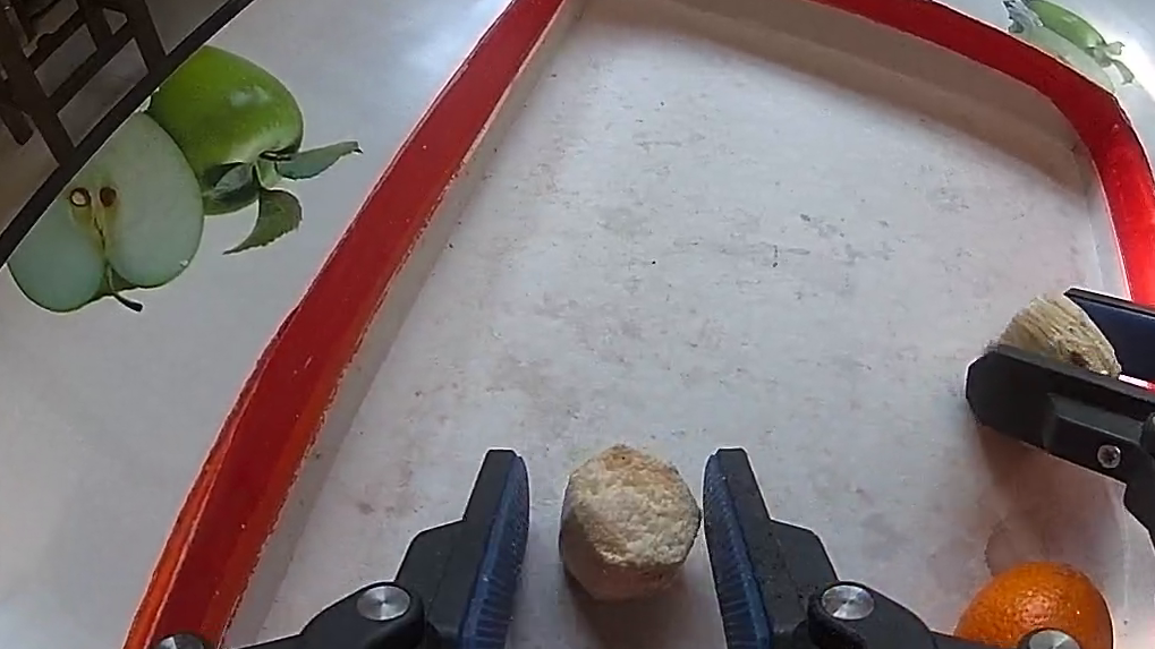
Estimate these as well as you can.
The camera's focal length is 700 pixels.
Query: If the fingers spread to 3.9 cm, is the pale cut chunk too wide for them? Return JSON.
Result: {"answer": false}
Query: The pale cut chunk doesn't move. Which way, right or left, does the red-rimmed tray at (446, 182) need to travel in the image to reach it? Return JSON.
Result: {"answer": "right"}
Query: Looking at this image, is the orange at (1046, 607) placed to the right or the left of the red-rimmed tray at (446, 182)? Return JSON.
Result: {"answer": "right"}
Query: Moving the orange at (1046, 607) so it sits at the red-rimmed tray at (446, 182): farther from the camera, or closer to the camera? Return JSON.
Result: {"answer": "farther"}
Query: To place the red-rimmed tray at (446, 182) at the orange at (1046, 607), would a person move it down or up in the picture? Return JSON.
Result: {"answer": "down"}
